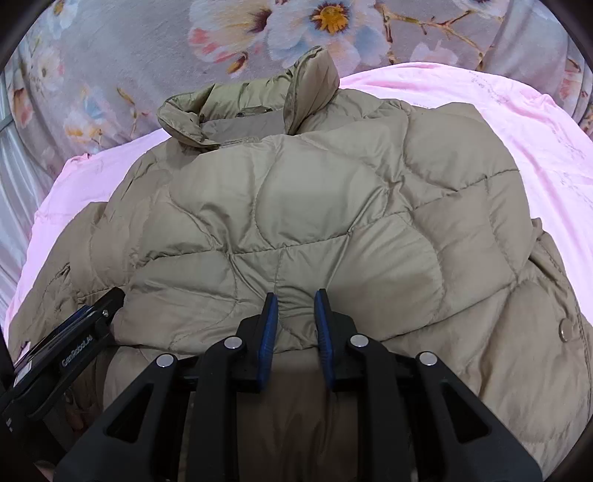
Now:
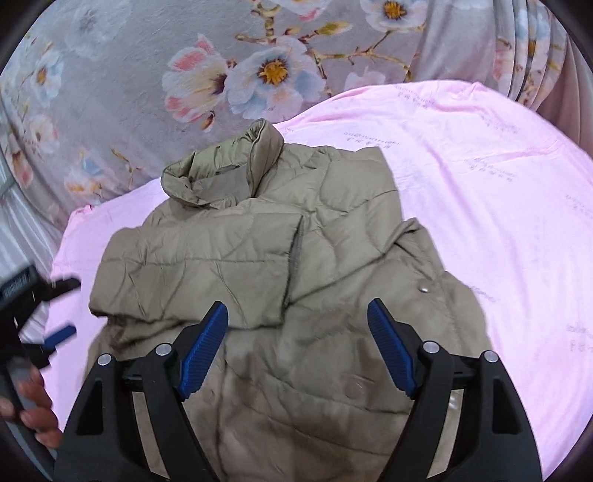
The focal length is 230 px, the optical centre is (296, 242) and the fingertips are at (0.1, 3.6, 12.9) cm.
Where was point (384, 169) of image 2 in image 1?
[493, 136]
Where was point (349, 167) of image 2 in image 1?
[446, 122]
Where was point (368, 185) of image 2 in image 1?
[485, 153]
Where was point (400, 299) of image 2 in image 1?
[550, 358]
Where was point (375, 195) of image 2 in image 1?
[496, 171]
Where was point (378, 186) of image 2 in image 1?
[499, 157]
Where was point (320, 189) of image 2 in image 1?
[403, 147]
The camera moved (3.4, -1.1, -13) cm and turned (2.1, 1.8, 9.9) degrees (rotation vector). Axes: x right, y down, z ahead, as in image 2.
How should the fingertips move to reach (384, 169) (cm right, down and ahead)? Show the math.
Match in image 1: (493, 136)
Lens distortion: too large to triangulate
Depth by eye ≈ 25.0 cm
Right of the camera ≈ 10.5 cm
Down from the camera ≈ -8.8 cm
Offset = (right, down, depth) - fingertips = (10.5, -8.8, 25.0) - (0.1, 3.6, 12.9) = (10.4, -12.4, 12.1) cm
Between the fingers? no
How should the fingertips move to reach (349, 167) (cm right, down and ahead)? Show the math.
Match in image 1: (446, 122)
Lens distortion: too large to triangulate
Depth by eye ≈ 27.0 cm
Right of the camera ≈ 6.6 cm
Down from the camera ≈ -9.3 cm
Offset = (right, down, depth) - fingertips = (6.6, -9.3, 27.0) - (0.1, 3.6, 12.9) = (6.5, -12.9, 14.1) cm
Between the fingers? no
